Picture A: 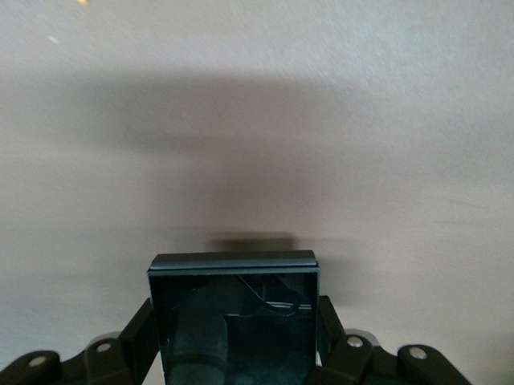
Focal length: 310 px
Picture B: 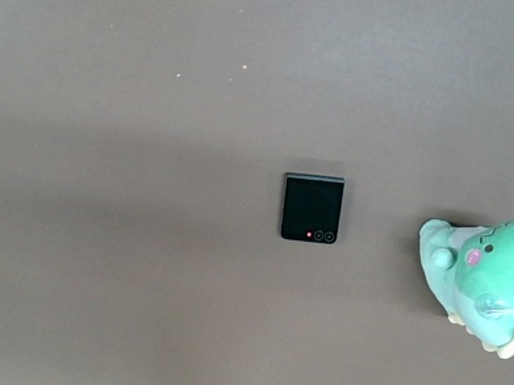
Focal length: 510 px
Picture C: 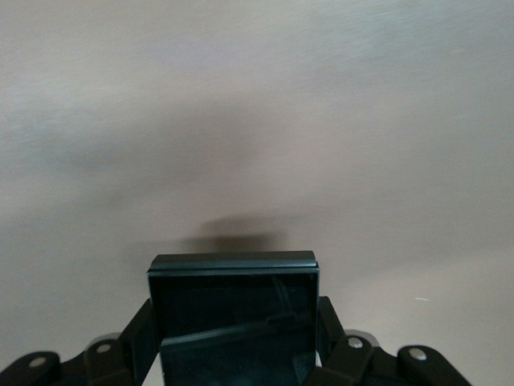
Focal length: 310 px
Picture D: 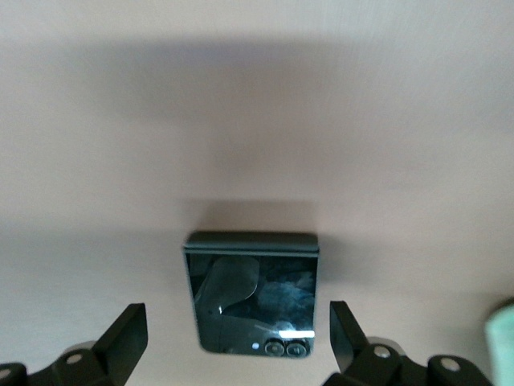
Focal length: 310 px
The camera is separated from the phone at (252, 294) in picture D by seventeen centimetres.
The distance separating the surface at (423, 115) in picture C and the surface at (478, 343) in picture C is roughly sixteen centimetres.
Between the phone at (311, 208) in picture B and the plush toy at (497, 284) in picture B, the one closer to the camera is the plush toy.
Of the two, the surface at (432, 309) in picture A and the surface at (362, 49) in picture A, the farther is the surface at (432, 309) in picture A.
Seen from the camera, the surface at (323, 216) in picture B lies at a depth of sixty-four centimetres.
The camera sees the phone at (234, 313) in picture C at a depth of thirteen centimetres.
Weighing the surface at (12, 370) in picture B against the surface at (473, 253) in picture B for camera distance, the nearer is the surface at (473, 253) in picture B.
